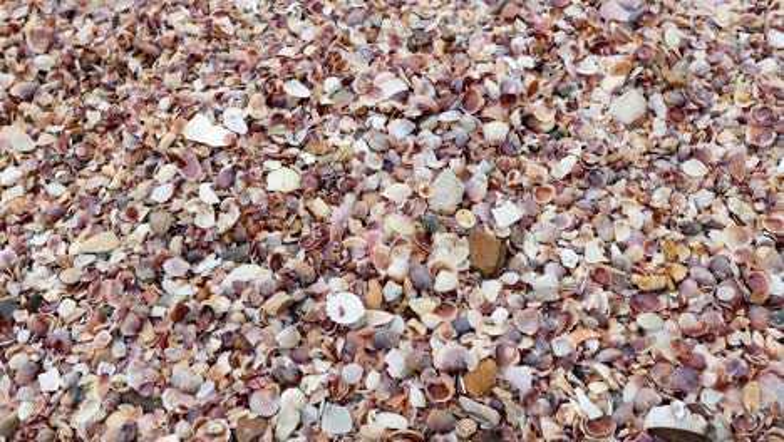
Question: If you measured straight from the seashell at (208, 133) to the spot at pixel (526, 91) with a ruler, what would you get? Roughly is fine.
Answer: roughly 31 centimetres

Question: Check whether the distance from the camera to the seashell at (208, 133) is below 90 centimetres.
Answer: no

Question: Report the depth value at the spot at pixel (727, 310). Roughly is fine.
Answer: roughly 128 centimetres

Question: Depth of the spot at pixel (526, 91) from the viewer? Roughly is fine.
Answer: roughly 142 centimetres

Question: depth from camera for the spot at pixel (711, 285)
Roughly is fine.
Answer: roughly 130 centimetres

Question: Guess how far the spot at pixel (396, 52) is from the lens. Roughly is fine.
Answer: roughly 147 centimetres

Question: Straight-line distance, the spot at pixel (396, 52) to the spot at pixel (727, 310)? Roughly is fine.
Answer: roughly 42 centimetres

